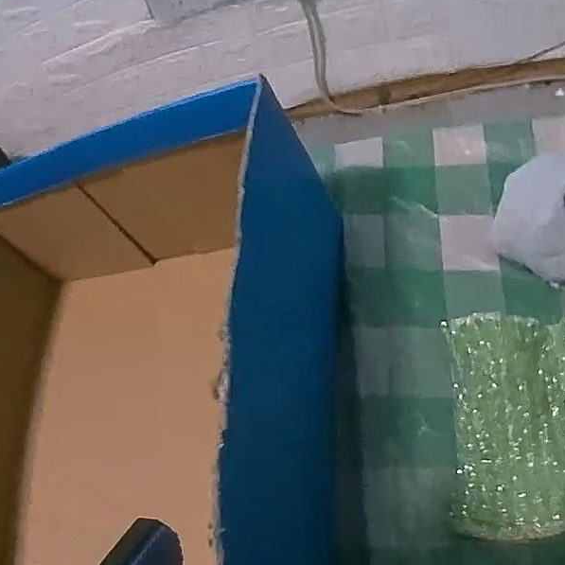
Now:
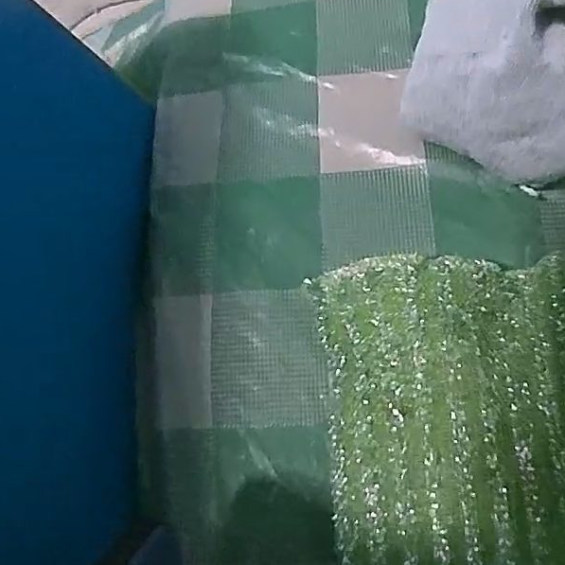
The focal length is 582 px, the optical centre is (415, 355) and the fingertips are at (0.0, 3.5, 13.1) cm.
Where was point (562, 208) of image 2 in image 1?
out of view
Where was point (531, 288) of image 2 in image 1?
[556, 333]
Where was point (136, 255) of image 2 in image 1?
[340, 300]
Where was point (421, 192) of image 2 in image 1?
[497, 283]
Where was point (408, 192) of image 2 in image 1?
[490, 283]
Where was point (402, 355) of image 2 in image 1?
[493, 360]
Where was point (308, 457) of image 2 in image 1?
[442, 411]
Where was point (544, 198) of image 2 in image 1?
[562, 289]
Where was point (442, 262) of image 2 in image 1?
[512, 318]
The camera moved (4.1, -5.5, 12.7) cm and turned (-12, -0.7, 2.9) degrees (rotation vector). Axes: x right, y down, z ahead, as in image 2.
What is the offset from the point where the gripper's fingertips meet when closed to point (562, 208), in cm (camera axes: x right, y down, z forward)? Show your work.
Same point in image 1: out of view, so can't triangulate
Depth by eye ≈ 15.2 cm
Right of the camera ≈ 4.0 cm
Down from the camera ≈ -4.0 cm
Offset = (right, down, depth) − fingertips = (4.0, -4.0, 15.2) − (0.0, 3.5, 13.1) = (4.0, -7.5, 2.1) cm
Between the fingers? no
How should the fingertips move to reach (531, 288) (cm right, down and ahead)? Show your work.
Same point in image 1: (556, 333)
Lens distortion: small
Without the rotation = (556, 333) rotated by (12, 0.7, -2.9) degrees = (564, 200)
Shift in y = 200 − 288 = -88 px
Pixels from centre = 200 − 355 = -155 px
Depth = (focal length × move down − pixels from centre × move ahead) / shift = (582 × (-5.5) − (-155) × 12.7) / (-88) = (-3201 − (-1968.5)) / (-88) = -1232.5 / (-88) = 14.0 cm
Right of the camera = (x − centre x) × depth / focal length = (531 − 415) × 14.0 / 582 = 2.8 cm
Down from the camera = (y − centre y) × depth / focal length = (288 − 355) × 14.0 / 582 = -1.6 cm
Offset = (right, down, depth) − fingertips = (2.8, -1.6, 14.0) − (0.0, 3.5, 13.1) = (2.8, -5.1, 0.9) cm
Between the fingers? no
